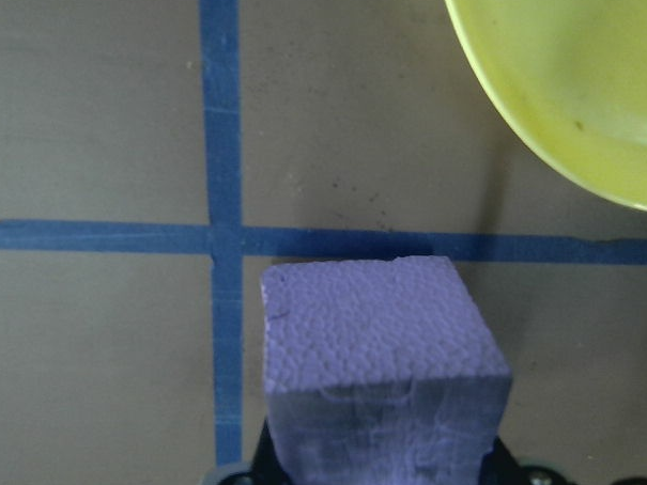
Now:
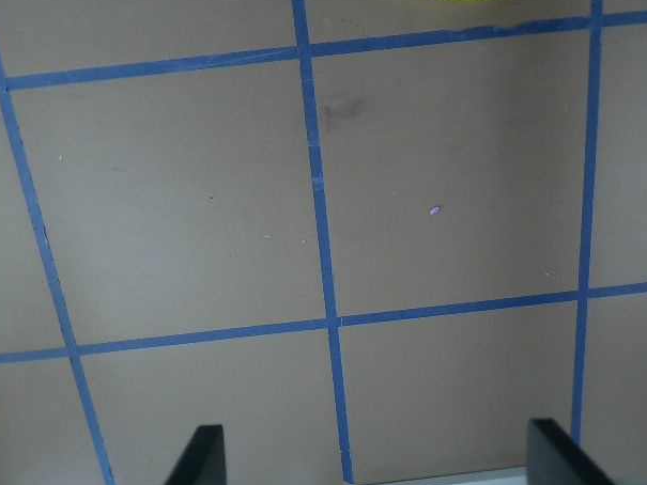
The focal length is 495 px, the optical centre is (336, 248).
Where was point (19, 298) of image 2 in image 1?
out of view
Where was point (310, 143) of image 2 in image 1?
[219, 417]
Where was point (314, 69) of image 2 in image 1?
[249, 281]
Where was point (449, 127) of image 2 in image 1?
[518, 410]
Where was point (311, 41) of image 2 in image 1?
[248, 219]
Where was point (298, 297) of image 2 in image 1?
out of view
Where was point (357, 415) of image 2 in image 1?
out of view
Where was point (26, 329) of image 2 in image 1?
out of view
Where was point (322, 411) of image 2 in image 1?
out of view
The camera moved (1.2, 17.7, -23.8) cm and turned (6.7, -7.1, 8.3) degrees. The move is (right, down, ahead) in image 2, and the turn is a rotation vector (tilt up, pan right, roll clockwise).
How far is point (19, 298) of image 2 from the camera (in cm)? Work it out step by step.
Match in image 1: out of view, so can't triangulate
Depth by eye ≈ 44.5 cm
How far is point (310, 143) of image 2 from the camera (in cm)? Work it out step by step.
Match in image 1: (219, 417)
Lens distortion: small
Corrected for the turn = (219, 417) rotated by (-6.7, 7.1, -8.3) degrees = (308, 492)
Shift in y = 492 - 143 = 349 px
Pixels from centre = 492 - 248 = 244 px
Depth = (focal length × move down - pixels from centre × move ahead) / shift = (495 × 17.7 - 244 × (-23.8)) / 349 = (8761.5 - (-5807.2)) / 349 = 14568.7 / 349 = 41.7 cm
